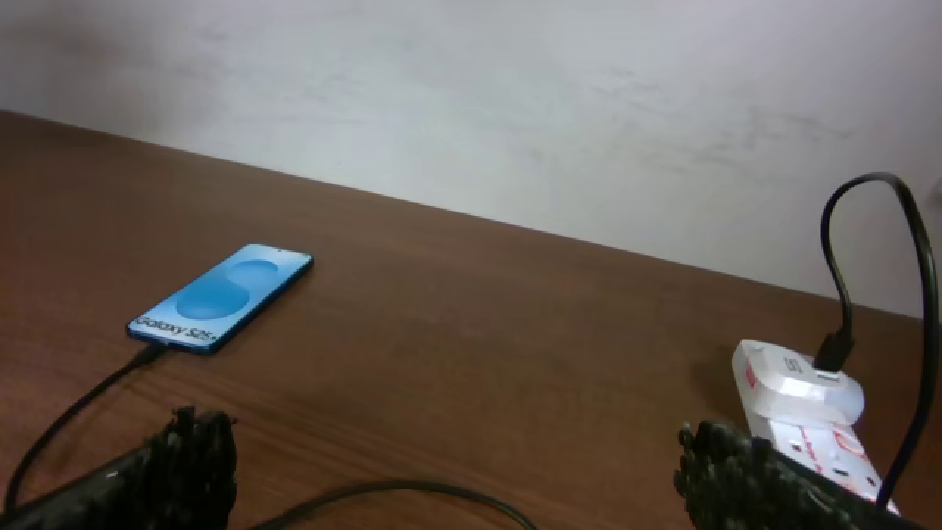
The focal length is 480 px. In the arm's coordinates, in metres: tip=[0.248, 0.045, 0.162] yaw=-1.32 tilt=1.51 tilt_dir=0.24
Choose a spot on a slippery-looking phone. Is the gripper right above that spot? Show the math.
Slippery-looking phone: at (195, 321)
Where the gripper would land: below the image
Error right in the image ≈ -0.197 m
Error up in the image ≈ 0.238 m
Image right, in the arm's axes = (cos(yaw), sin(yaw)) = (cos(-1.32), sin(-1.32)) = (0.248, -0.969)
Image up, in the arm's axes = (-sin(yaw), cos(yaw)) = (0.969, 0.248)
Move = error right × image right + error up × image up = -0.197 × (0.248, -0.969) + 0.238 × (0.969, 0.248) = (0.182, 0.250) m
Goal = tip + move = (0.248, 0.045) + (0.182, 0.250) = (0.430, 0.295) m
Length of the move = √(0.182² + 0.250²) = 0.309 m
Lined up (within 0.02 m)? 0.309 ≥ 0.02, so no
